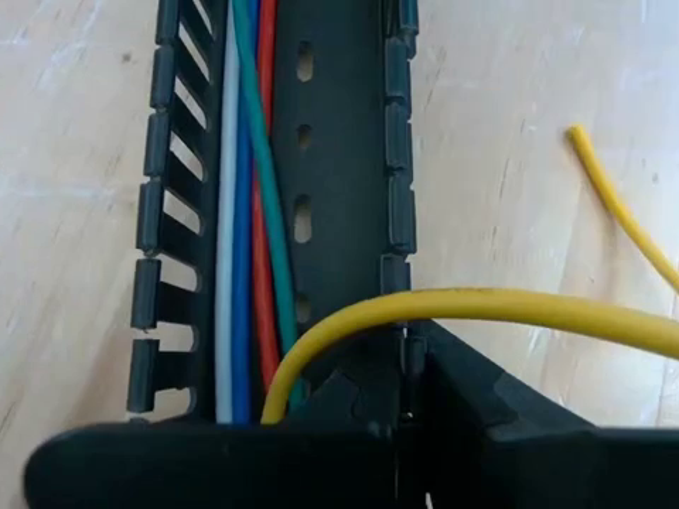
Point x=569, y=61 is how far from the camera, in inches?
Somewhere near 6.6 in.
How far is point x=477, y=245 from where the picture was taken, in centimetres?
Around 14.9 cm.
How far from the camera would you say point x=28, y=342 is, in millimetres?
120 mm.
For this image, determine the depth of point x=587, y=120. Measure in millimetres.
Around 165 mm.
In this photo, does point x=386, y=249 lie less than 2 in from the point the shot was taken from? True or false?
false
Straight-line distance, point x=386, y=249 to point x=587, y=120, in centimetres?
About 11.5 cm.
